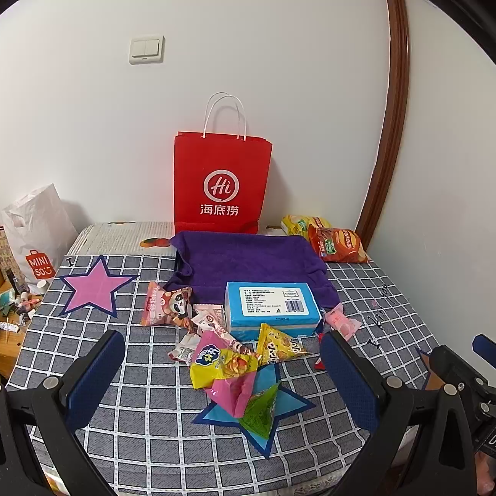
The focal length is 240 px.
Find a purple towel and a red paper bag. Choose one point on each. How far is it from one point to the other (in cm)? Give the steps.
Purple towel: at (215, 259), depth ≈ 55.6 cm
Red paper bag: at (219, 171), depth ≈ 51.5 cm
Difference across the image ≈ 20.4 cm
Depth difference = 55.6 - 51.5 = 4.1 cm
Straight-line distance = √(difference across the image² + depth difference²) = √(20.4² + 4.1²) = 20.8 cm
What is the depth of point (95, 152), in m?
0.53
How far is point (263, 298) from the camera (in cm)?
39.0
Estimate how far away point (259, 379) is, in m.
0.33
